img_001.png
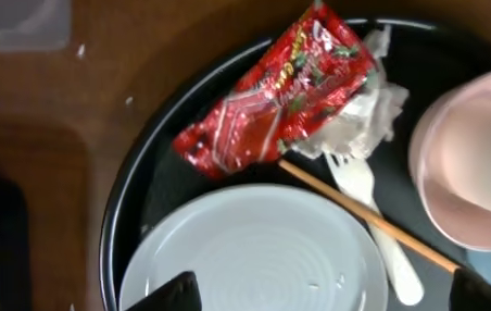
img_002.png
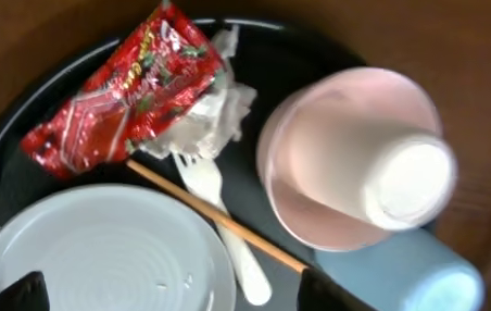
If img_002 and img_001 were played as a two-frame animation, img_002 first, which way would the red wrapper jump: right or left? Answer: Right.
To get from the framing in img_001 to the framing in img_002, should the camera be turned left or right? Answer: Right.
